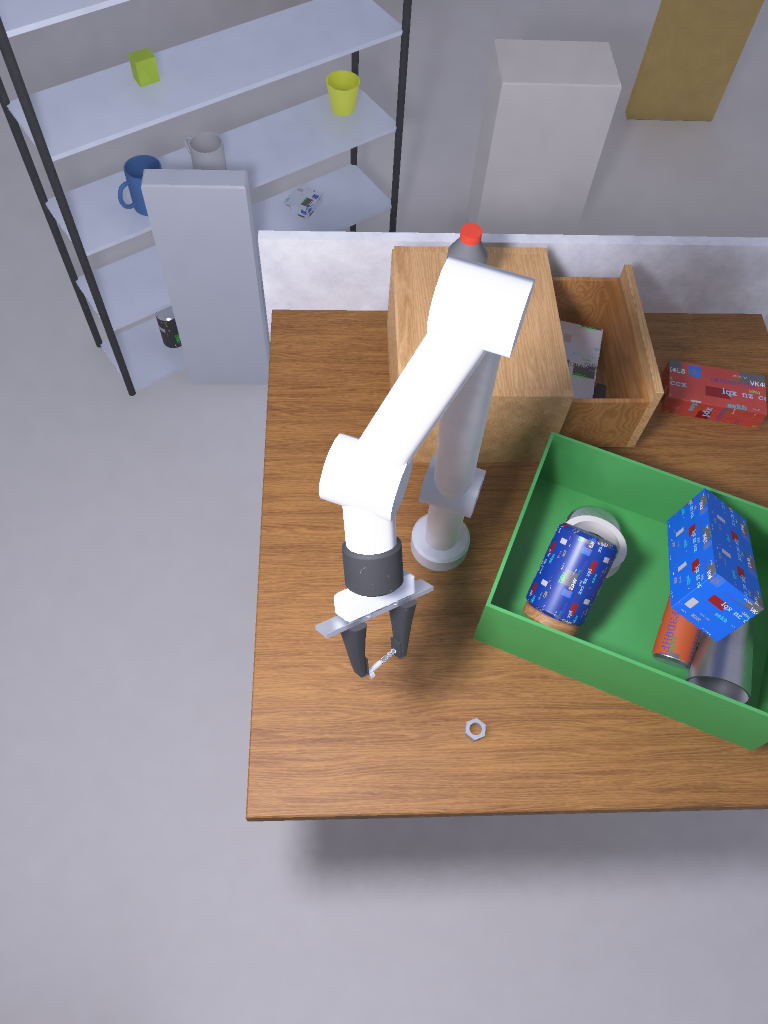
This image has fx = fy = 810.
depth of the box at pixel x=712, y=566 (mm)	961
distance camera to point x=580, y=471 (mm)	1229
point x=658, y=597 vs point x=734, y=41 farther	point x=734, y=41
